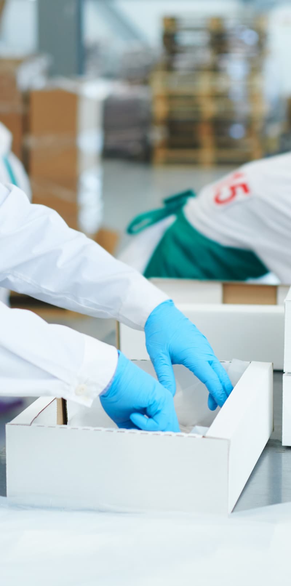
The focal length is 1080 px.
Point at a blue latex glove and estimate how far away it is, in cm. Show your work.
Position in the image: (184, 352)
Endpoints: (150, 314), (225, 400)
Span in the image = sqrt((225 - 150)^2 + (400 - 314)^2) = 114 px
Actual span ≈ 20.0 cm
Distance from the camera = focal length * actual span / span in the image = 1080 * 20.0 / 114 = 189.5 cm
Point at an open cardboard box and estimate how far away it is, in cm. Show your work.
Position in the image: (142, 454)
Endpoints: (8, 471), (271, 431)
Span in the image = sqrt((271 - 8)^2 + (471 - 431)^2) = 266 px
Actual span ≈ 40.6 cm
Distance from the camera = focal length * actual span / span in the image = 1080 * 40.6 / 266 = 164.8 cm
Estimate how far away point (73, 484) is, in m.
1.664
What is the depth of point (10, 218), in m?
1.920
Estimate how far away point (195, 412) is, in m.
1.917
